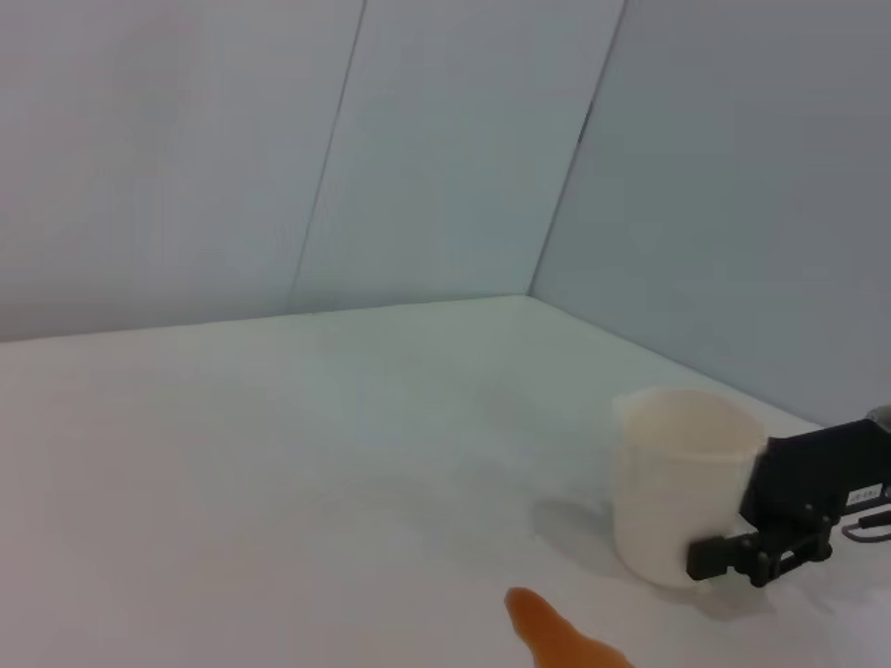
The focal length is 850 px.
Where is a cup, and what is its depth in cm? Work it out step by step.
Location: (682, 508)
Endpoints: (690, 390), (690, 586)
Size in the image = 586 - 390 = 196 px
Real size ≈ 9.9 cm
Distance from the camera = focal length · real size / size in the image = 850 · 9.9 / 196 = 42.9 cm
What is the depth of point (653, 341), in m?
0.908
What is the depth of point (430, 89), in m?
0.677
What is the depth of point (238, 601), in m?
0.318
